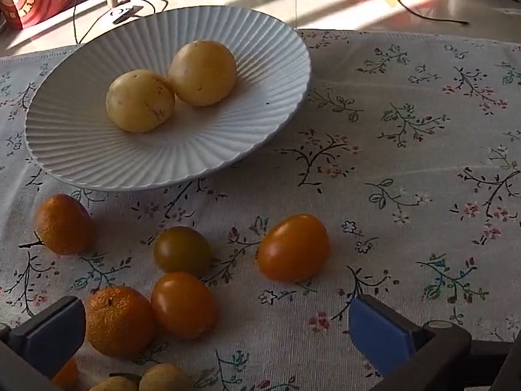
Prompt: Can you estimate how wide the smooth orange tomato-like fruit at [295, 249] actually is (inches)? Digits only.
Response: 1.5

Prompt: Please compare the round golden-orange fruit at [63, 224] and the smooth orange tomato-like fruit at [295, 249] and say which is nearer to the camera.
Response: smooth orange tomato-like fruit

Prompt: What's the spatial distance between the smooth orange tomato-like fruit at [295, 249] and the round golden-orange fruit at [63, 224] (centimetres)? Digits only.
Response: 13.3

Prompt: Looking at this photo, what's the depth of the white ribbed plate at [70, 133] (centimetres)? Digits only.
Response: 30.5

